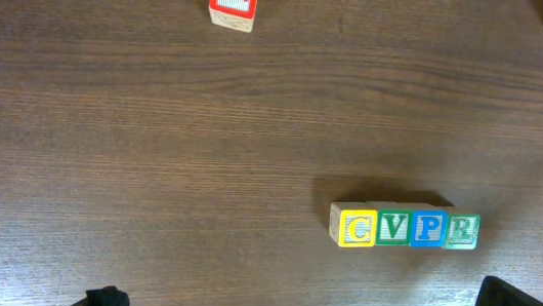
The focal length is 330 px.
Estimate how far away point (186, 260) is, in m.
0.277
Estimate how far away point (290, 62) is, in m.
0.265
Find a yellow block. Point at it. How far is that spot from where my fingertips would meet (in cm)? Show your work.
Where the fingertips would meet: pixel (289, 303), depth ≈ 9.5 cm
Yellow block: pixel (359, 220), depth ≈ 26.1 cm
Forward = object depth - fingertip depth = 26.1 - 9.5 = 16.6 cm
Right of the fingertips ≈ 5.3 cm
Down from the fingertips ≈ -0.7 cm
Distance = √(forward² + right² + down²) = √(16.6² + 5.3² + (-0.7)²) = 17.4 cm
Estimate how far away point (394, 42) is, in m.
0.275
